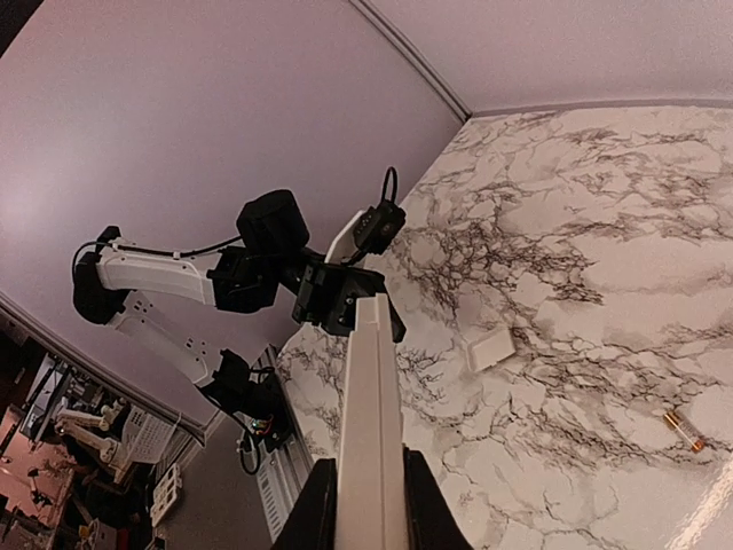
A string stretched from pixel (578, 166) to pixel (511, 144) would measure 18.5 centimetres.
Between pixel (549, 392) and pixel (511, 144), the lens is nearest to pixel (549, 392).
A string stretched from pixel (549, 392) to pixel (36, 307) would measure 96.7 centimetres.
Pixel (637, 253) sits 34.2 centimetres from the camera.
From the camera's viewpoint, the farther of pixel (207, 482) and pixel (578, 166) is pixel (207, 482).
Pixel (420, 170) is at a depth of 91.5 centimetres.
In this image, the depth of pixel (36, 307) is roughly 67.9 centimetres.
Taking depth into account, pixel (637, 253) and pixel (420, 170) are 63.1 centimetres apart.
